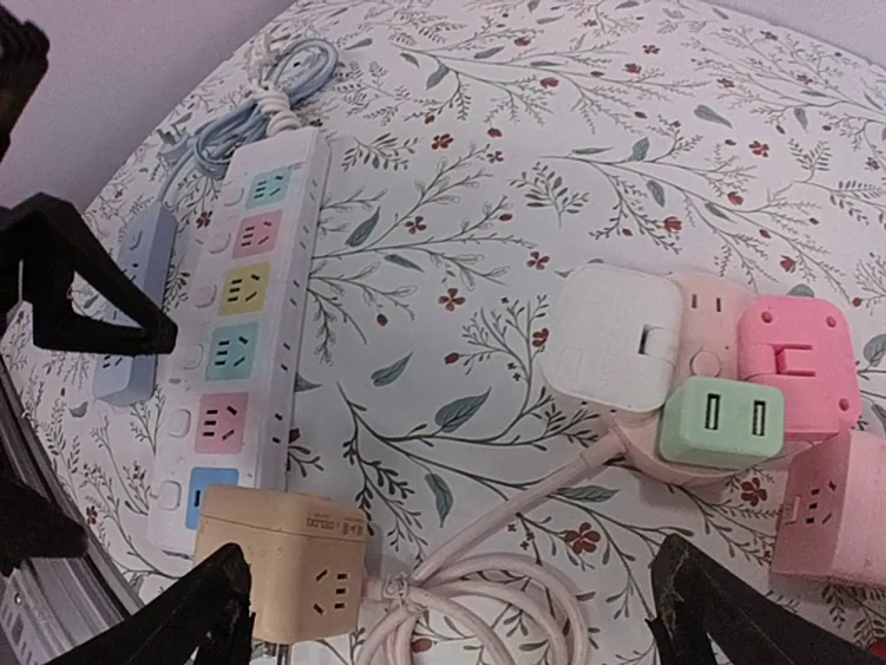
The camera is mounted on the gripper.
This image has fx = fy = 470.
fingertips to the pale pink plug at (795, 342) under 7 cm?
no
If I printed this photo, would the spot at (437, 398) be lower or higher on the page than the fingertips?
higher
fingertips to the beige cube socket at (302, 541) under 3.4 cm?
no
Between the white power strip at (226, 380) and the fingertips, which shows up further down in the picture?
the fingertips
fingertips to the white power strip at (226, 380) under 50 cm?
yes
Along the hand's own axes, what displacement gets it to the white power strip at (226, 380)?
left: 12.2 cm, down: 3.9 cm and forward: 14.6 cm
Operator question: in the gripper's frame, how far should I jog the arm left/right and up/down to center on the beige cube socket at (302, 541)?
left: 5.2 cm and down: 4.6 cm
